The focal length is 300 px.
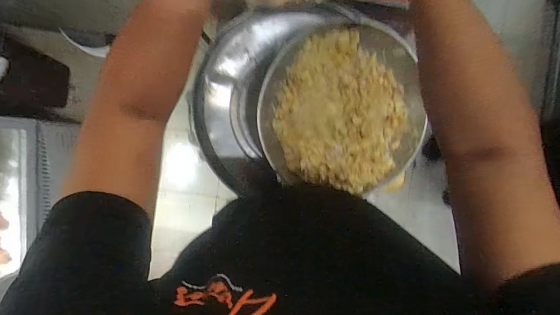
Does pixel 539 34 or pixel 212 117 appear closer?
pixel 212 117

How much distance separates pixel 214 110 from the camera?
0.658 meters

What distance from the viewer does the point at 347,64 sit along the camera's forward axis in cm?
59.2

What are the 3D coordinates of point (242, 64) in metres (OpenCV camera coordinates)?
(-0.080, -0.200, 0.652)

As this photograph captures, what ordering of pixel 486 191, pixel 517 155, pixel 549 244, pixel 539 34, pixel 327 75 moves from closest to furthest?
pixel 549 244 → pixel 517 155 → pixel 486 191 → pixel 327 75 → pixel 539 34

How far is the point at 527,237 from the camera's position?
0.240 meters

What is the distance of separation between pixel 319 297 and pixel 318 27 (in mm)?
478

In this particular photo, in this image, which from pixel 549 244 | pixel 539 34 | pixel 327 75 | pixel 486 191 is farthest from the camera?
pixel 539 34

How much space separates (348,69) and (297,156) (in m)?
0.197

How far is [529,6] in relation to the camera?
1.266 meters

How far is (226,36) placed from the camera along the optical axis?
616mm

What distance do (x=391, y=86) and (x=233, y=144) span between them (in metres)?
0.355

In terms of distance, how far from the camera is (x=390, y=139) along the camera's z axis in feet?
2.149

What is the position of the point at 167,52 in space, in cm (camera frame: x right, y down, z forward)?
(-11.8, -11.0, 31.7)

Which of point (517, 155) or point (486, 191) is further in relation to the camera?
point (486, 191)

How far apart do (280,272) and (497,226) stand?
391mm

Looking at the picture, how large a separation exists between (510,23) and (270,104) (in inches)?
54.32

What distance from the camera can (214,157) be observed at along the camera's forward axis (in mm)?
653

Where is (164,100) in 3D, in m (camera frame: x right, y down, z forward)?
(-0.127, -0.062, 0.335)

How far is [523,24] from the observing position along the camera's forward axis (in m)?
1.276

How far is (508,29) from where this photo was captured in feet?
4.437

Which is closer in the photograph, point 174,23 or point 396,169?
point 174,23

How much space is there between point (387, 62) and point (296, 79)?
0.635 ft
